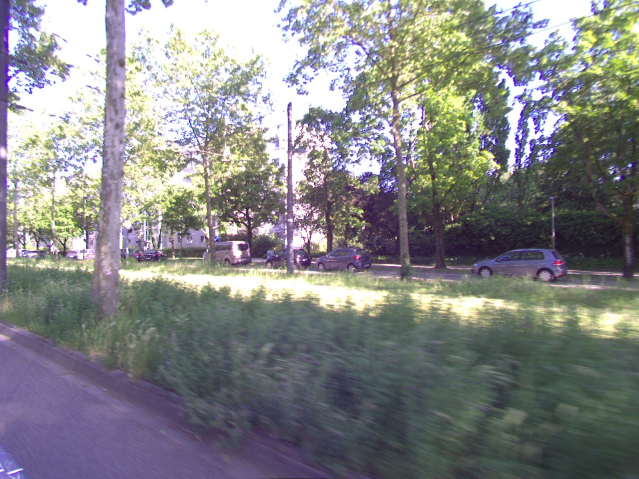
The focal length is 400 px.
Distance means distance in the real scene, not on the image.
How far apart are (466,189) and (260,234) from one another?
1559 inches

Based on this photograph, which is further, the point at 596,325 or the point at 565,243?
the point at 565,243

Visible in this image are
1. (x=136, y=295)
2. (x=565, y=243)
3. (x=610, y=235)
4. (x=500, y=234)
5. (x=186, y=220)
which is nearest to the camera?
(x=136, y=295)

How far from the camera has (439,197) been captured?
23322 millimetres

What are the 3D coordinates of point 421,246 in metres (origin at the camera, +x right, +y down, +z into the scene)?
(8.55, 0.60, 33.94)

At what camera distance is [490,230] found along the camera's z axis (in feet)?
97.7

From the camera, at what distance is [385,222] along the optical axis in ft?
129

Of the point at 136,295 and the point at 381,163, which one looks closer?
the point at 136,295

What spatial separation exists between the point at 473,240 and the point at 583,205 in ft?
27.1

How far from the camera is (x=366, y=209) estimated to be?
40809 millimetres

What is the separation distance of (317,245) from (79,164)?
107 feet

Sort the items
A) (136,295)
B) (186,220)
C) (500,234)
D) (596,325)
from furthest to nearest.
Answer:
(186,220)
(500,234)
(136,295)
(596,325)

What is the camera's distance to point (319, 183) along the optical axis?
31.6 meters

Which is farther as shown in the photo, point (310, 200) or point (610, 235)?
point (310, 200)

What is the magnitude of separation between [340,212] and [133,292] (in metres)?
24.4

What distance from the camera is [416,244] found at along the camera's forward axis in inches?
1341

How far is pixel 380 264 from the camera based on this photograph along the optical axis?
113ft

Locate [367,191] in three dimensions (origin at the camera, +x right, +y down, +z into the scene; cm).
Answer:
(394, -392, 3325)

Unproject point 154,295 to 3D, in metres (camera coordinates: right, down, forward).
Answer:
(-3.55, 1.18, 8.41)

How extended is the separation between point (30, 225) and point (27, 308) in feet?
255

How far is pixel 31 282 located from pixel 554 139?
23.0 meters

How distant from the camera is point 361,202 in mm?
36553

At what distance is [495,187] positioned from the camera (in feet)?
106
